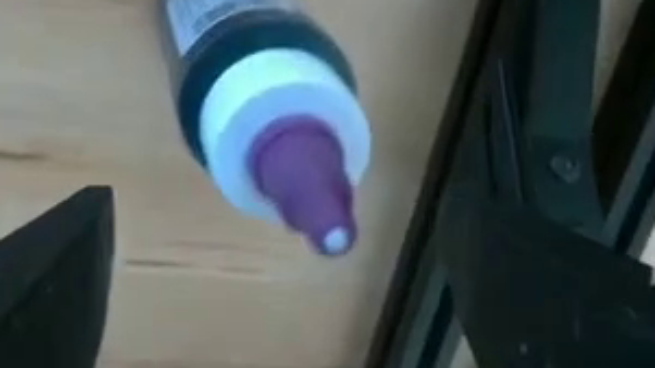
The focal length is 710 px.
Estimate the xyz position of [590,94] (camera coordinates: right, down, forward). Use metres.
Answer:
(0.069, -0.024, 0.197)

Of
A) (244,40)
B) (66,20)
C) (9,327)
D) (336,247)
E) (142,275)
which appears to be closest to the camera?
(9,327)

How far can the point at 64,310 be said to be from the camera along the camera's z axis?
0.261 ft

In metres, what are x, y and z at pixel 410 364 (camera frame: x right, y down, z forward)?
(0.028, 0.062, 0.263)

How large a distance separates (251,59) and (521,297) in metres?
0.054

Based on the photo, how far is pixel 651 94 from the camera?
232mm

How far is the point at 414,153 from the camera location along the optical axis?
0.787ft

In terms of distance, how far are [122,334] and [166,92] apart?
91 millimetres

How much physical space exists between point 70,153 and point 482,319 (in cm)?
14.6

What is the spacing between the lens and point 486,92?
21.3cm

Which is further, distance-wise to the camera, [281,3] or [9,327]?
[281,3]

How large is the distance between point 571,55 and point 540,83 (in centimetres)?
1.1

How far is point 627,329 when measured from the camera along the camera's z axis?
0.073 m

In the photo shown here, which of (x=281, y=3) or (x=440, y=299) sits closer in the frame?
(x=281, y=3)

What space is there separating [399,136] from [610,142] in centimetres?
7.0

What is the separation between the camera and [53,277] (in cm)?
7.5

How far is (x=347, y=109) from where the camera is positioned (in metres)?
0.112

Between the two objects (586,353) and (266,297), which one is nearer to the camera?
(586,353)

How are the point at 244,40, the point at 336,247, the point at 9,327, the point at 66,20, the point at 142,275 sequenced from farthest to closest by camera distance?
1. the point at 142,275
2. the point at 66,20
3. the point at 244,40
4. the point at 336,247
5. the point at 9,327

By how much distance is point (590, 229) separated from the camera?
0.195 m

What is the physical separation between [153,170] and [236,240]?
3.9cm

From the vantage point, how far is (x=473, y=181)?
0.224 meters

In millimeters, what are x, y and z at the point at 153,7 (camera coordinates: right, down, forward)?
(-49, -49, 192)
